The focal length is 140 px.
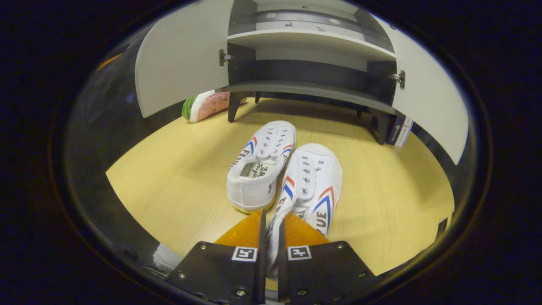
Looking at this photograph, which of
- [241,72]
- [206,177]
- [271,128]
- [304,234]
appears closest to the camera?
[304,234]

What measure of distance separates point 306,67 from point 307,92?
29.4 centimetres

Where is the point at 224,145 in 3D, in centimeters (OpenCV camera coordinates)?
(-10.9, -2.8, 30.2)

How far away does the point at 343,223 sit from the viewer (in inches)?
5.87

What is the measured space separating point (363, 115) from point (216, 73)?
0.636 m

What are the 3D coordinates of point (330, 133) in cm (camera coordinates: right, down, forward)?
(16.6, -7.2, 35.5)

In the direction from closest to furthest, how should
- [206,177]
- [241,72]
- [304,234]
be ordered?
1. [304,234]
2. [206,177]
3. [241,72]

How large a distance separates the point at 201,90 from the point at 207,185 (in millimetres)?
216

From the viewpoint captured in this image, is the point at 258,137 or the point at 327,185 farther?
the point at 258,137

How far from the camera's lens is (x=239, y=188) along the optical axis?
0.461 feet

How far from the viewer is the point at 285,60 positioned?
0.426 m

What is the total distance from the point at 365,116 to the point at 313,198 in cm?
62.1

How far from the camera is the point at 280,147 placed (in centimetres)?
22.7

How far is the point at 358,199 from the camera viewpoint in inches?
7.07

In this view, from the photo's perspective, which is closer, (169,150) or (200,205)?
(200,205)

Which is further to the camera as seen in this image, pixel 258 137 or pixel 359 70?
pixel 359 70

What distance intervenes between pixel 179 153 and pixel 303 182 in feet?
0.945

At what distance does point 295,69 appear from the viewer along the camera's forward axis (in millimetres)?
445

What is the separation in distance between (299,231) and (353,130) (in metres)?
0.410

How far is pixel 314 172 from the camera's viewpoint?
166 millimetres

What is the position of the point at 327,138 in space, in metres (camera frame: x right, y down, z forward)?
(0.148, -0.052, 0.332)

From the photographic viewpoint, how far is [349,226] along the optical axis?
0.469 ft

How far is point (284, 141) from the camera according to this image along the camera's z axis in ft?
0.795
